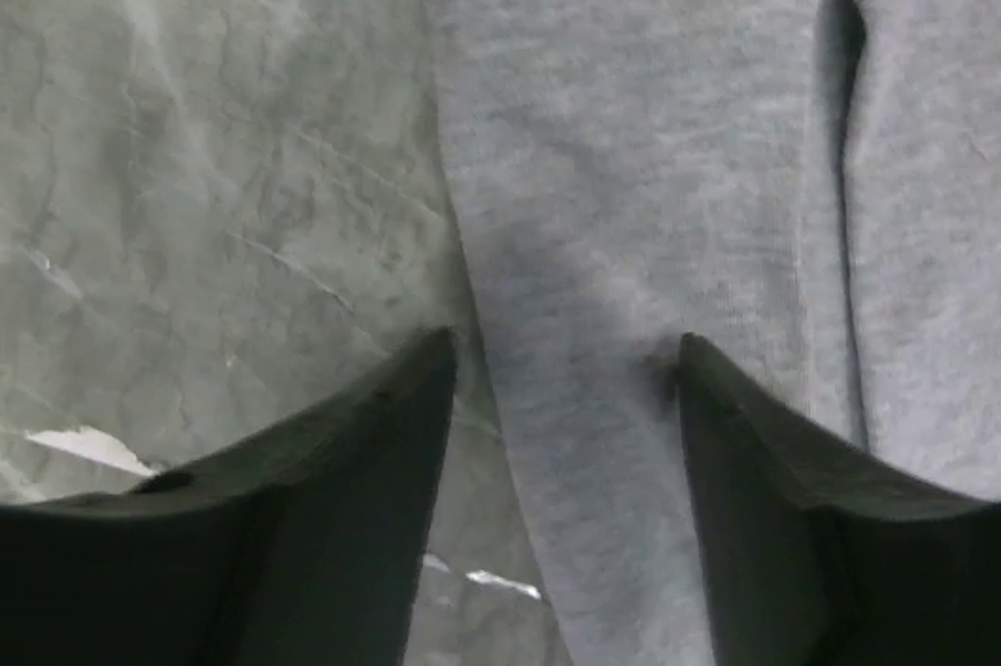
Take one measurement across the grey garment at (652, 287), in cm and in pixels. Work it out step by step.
Real span ≈ 6.7 cm
Endpoints: (477, 292), (796, 283)
Apparent span = √((796 − 477)² + (292 − 283)²) = 319 px
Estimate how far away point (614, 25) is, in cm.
12.8
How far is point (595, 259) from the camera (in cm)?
14.5
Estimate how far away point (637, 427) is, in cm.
15.9
